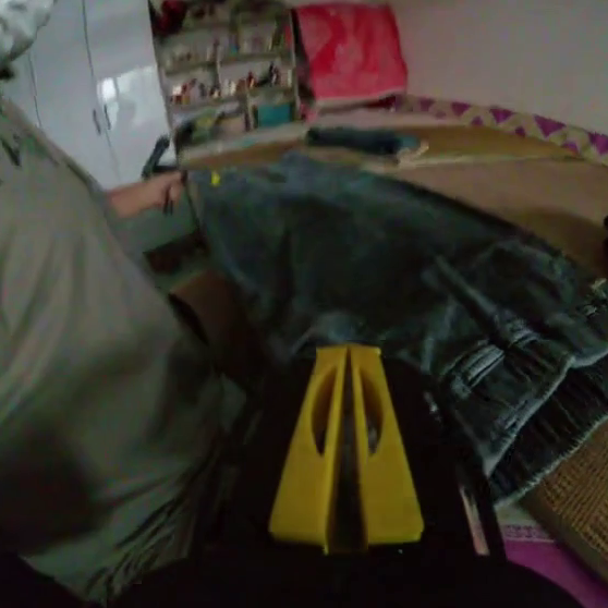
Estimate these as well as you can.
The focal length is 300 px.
<question>Say the depth of pixel 143,149. Measure in centimetres.</question>
<answer>The depth is 217 centimetres.</answer>
<question>Work out how far pixel 538,100 is from the camera's viewpoint. Measure in centimetres.</question>
<answer>Looks like 147 centimetres.</answer>
<question>Can you tell me whether pixel 597,232 or pixel 449,183 is closer to the camera?</question>
<answer>Pixel 597,232 is closer.</answer>
<question>Work out how far pixel 508,177 is from the camera's viewpoint. Measure in centimetres.</question>
<answer>The camera is 85 centimetres from pixel 508,177.</answer>
<question>What's the range from the camera to pixel 421,100 in centimetres?</question>
<answer>244 centimetres from the camera.</answer>
